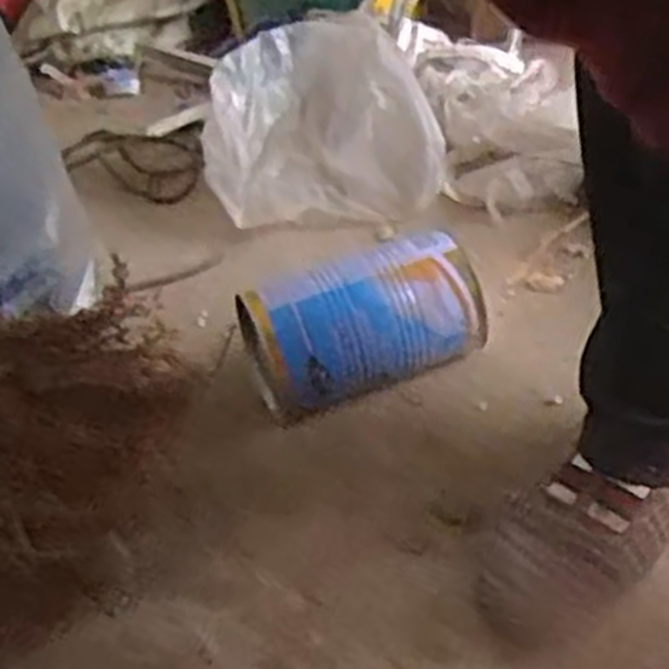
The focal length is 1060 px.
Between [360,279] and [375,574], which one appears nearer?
[375,574]

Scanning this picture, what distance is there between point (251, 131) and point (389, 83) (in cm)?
16.5

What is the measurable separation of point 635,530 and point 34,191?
462mm

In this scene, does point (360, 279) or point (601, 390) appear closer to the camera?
point (601, 390)

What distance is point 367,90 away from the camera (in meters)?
1.102

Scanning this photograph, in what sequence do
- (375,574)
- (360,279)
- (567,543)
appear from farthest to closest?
(360,279), (375,574), (567,543)

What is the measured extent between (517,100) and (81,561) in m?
0.717

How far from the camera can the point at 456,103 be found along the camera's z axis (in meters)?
1.207

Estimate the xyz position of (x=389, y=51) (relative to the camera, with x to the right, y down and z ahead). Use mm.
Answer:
(60, -308, 1148)

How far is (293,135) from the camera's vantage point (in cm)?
117.7

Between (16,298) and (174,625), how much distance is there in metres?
0.244

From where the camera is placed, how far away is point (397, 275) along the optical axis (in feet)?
2.647

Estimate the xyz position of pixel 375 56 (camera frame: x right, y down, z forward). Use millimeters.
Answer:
(44, -300, 1137)

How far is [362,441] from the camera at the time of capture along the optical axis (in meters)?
0.783

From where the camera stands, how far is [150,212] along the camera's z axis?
122.1 cm

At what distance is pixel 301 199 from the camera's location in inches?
43.94

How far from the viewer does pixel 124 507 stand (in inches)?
26.96

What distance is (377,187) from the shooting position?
1102mm

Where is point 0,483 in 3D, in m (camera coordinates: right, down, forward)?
(-0.197, 0.088, 0.664)

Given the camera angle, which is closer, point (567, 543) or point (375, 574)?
point (567, 543)

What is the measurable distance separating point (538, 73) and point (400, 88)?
0.590 ft

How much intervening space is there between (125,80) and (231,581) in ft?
3.572

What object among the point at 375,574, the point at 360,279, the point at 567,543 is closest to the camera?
the point at 567,543
